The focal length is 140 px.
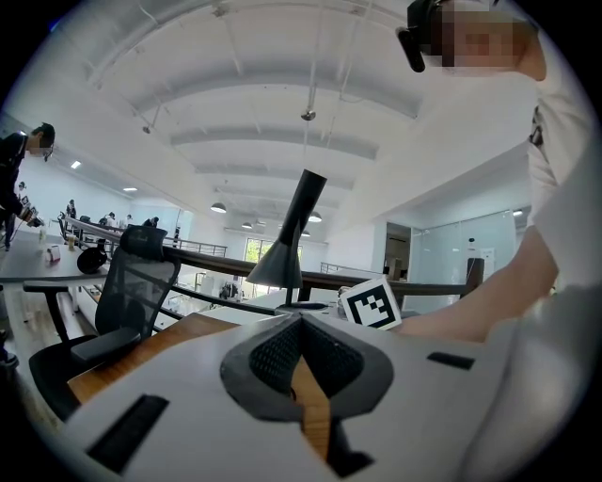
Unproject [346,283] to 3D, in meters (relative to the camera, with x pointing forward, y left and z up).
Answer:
(0.672, -0.226, -0.210)

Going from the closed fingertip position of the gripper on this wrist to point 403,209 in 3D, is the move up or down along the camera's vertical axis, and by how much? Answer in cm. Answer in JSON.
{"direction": "up", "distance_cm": 65.5}

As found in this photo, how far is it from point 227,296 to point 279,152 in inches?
341.75

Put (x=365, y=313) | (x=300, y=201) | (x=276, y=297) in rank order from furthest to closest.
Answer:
(x=276, y=297), (x=300, y=201), (x=365, y=313)

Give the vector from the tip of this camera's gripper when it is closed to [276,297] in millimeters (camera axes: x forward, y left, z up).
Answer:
(2012, 398, -831)

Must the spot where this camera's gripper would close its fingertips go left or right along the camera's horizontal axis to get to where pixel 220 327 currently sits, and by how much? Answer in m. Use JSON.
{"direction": "left", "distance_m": 0.375}

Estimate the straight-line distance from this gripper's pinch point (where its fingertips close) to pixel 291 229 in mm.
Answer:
181

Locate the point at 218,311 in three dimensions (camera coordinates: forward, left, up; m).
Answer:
(1.882, 1.265, -1.072)

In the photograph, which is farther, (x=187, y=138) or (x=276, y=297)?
(x=187, y=138)

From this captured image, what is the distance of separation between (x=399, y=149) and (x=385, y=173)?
23.60 inches

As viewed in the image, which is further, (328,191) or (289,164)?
(328,191)

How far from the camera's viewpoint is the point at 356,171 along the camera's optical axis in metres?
3.804

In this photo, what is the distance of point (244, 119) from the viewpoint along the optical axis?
247.9cm

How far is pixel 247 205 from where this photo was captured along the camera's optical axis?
6.596 metres

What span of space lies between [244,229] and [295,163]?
4429 millimetres

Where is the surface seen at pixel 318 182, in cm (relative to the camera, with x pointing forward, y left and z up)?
(23.2, -3.0, 10.2)

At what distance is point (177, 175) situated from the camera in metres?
3.533

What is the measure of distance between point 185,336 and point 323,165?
4418 millimetres

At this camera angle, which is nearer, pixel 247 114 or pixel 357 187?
pixel 247 114

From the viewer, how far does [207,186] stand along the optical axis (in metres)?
5.166

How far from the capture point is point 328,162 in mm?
3617

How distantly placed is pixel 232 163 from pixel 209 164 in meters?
0.986

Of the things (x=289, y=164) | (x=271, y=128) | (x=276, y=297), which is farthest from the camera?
(x=289, y=164)

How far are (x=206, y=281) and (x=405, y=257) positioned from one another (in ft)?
37.374

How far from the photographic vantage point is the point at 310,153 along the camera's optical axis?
3372 mm

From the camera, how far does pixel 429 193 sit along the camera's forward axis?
1538mm

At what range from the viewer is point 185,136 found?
9.284 feet
